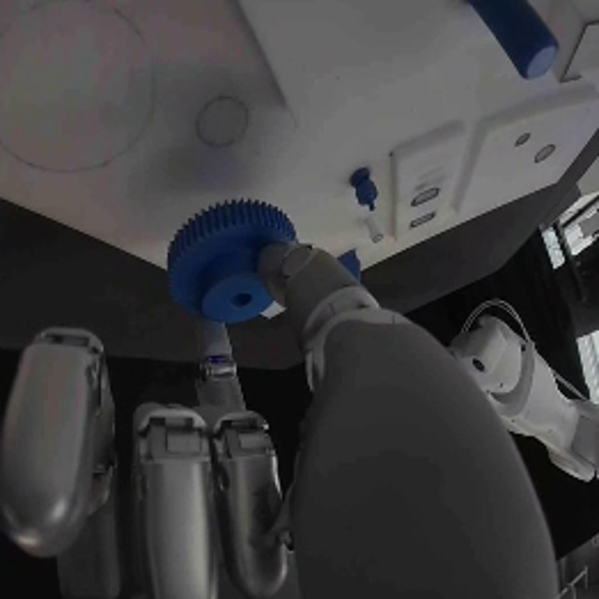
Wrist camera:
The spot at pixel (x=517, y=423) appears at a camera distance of 36.2 centimetres.
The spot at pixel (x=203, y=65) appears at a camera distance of 10.2 centimetres.
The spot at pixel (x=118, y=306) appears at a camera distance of 22.0 centimetres.
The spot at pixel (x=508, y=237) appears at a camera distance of 44.9 centimetres.
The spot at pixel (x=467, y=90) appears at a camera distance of 15.3 centimetres.
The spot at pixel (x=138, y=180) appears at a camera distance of 13.2 centimetres.
